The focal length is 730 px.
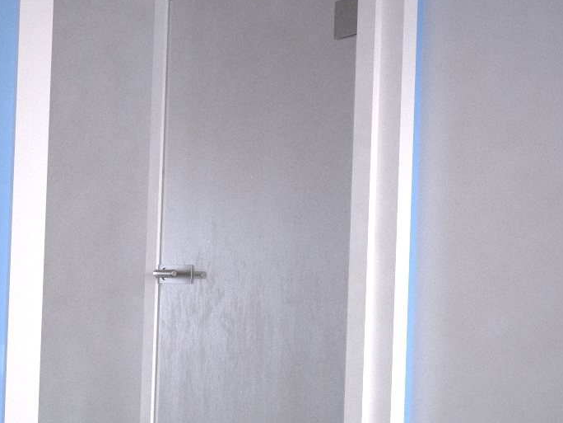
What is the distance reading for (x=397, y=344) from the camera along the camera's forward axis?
1809 mm

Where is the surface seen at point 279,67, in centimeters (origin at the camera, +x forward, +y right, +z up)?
(215, -1, 41)

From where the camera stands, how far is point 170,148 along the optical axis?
2.46 meters

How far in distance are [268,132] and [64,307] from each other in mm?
1591

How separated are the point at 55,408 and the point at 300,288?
1777 millimetres

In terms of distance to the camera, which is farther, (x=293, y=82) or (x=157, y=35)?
(x=157, y=35)

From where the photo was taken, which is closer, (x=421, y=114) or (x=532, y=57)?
(x=532, y=57)

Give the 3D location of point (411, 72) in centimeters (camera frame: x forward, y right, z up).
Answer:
(190, 33, 35)

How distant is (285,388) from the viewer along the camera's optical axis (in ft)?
6.59

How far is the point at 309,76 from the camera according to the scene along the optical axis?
2.07 metres

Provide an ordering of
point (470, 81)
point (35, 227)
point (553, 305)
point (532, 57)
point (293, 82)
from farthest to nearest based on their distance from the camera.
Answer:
point (293, 82), point (470, 81), point (532, 57), point (553, 305), point (35, 227)

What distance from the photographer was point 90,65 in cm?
326

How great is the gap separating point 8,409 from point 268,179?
1155 millimetres

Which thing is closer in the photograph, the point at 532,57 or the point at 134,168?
the point at 532,57

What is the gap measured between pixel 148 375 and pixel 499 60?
147cm

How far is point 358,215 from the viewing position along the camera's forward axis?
6.19 ft

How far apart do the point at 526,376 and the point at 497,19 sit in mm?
848

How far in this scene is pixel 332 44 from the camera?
6.64 feet

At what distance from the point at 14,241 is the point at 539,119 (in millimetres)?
1166

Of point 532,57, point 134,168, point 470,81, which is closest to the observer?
point 532,57

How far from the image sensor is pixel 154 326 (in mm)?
2419

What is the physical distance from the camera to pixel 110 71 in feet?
10.3

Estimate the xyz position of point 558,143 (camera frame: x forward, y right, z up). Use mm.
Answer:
(1642, 618, 151)
